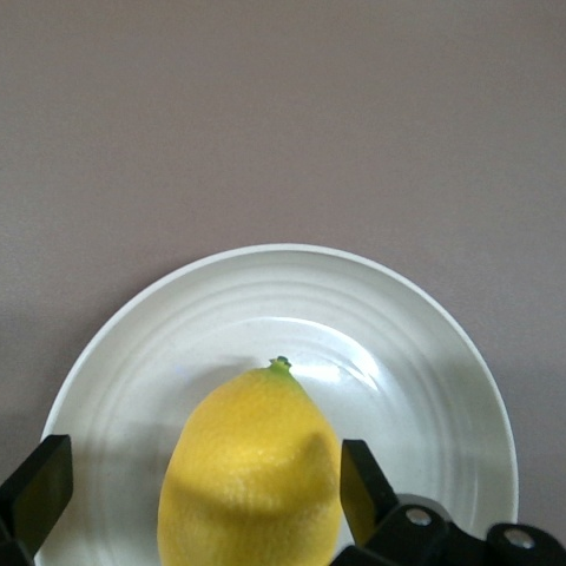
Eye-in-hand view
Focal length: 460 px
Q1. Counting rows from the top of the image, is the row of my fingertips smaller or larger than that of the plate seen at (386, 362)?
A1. Larger.

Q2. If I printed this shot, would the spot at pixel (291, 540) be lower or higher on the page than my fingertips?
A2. Lower.

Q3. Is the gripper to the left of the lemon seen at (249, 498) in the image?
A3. Yes.

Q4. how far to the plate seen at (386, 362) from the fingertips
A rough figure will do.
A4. 9 cm.

